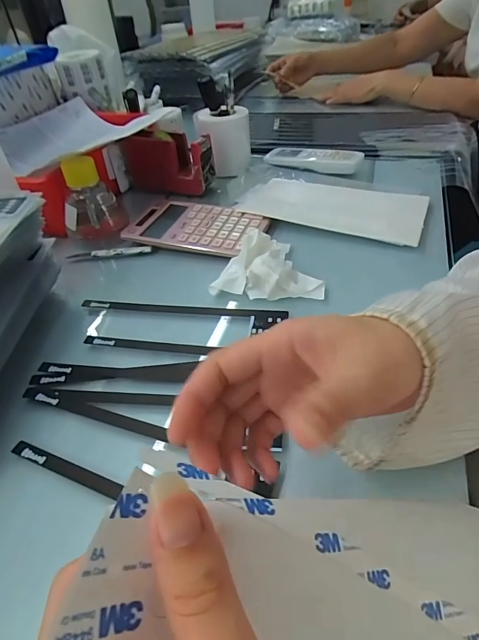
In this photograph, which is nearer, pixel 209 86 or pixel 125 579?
pixel 125 579

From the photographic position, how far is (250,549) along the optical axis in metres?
0.131

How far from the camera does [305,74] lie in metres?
0.983

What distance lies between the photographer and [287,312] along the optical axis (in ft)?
1.292

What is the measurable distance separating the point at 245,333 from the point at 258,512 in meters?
0.242

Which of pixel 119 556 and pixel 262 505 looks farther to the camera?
pixel 262 505

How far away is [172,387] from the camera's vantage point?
333 millimetres

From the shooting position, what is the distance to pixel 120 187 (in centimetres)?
63.8

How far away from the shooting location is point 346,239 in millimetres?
477

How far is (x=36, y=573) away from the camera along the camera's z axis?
0.237 meters

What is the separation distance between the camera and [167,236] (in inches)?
19.44

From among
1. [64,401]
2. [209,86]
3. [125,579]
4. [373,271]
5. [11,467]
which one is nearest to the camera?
[125,579]

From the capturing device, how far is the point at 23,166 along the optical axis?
0.620 m

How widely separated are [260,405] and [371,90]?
0.911 meters

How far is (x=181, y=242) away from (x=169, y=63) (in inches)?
28.12

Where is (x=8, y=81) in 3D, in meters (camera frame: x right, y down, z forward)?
(-0.383, -0.395, 0.650)

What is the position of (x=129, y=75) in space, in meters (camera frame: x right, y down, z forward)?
(-0.283, -0.630, 1.010)

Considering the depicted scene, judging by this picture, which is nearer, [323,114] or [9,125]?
[9,125]

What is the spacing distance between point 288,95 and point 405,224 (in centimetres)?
71.5

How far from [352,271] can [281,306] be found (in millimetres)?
125

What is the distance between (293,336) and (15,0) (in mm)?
911

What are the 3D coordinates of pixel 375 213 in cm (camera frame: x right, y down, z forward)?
(17.6, -13.8, 50.7)

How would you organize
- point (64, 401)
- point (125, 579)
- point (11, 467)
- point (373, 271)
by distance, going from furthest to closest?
point (373, 271) → point (64, 401) → point (11, 467) → point (125, 579)
